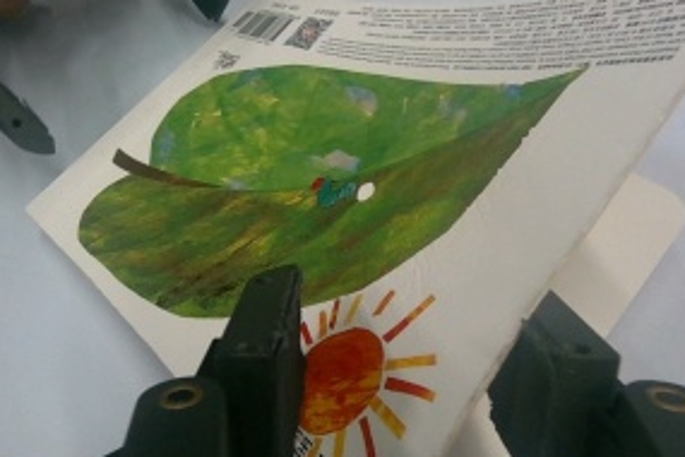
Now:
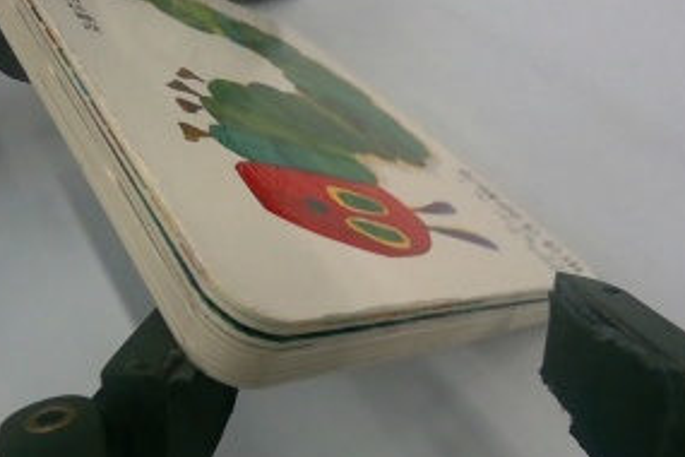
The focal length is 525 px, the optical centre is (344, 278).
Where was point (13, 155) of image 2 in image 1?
[74, 62]
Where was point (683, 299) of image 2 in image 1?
out of view
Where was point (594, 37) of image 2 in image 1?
out of view
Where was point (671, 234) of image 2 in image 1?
out of view
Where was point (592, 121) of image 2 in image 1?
out of view
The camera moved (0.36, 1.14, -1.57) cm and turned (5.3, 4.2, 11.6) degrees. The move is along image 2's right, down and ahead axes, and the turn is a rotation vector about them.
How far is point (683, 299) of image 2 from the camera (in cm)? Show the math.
In image 1: out of view, so can't triangulate
Depth: about 15.1 cm
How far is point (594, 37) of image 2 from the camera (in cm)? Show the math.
In image 1: out of view, so can't triangulate
Depth: about 20.8 cm
